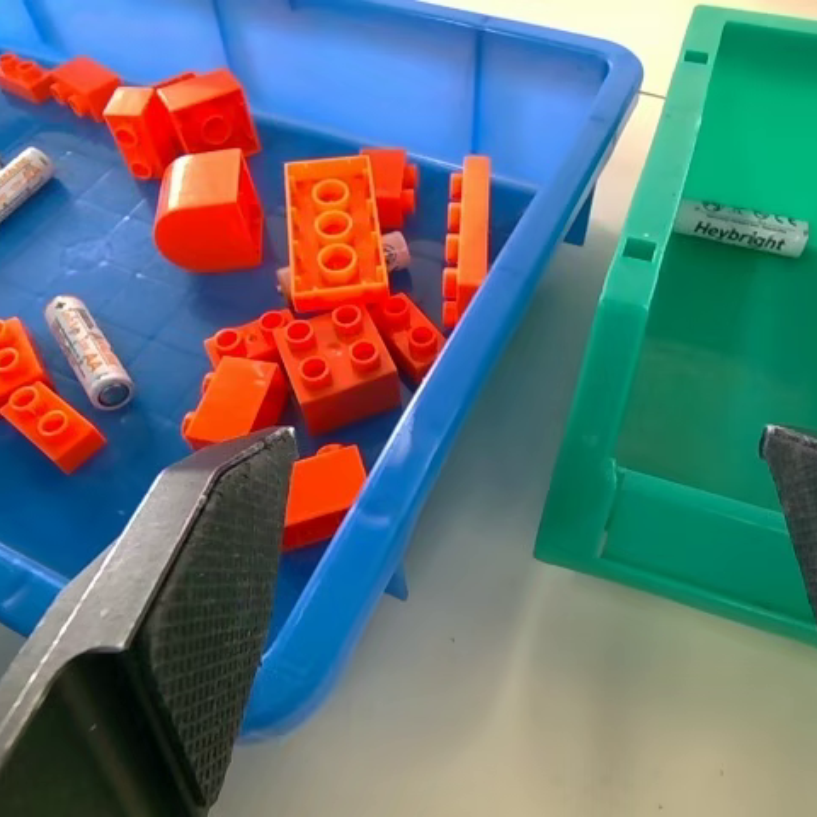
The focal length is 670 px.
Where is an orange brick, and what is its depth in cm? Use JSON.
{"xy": [34, 409], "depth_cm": 21.0}
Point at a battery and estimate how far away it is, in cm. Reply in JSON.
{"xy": [26, 174], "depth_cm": 28.5}
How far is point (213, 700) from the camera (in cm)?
6.7
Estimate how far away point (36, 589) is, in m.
0.131
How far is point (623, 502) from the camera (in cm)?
15.1
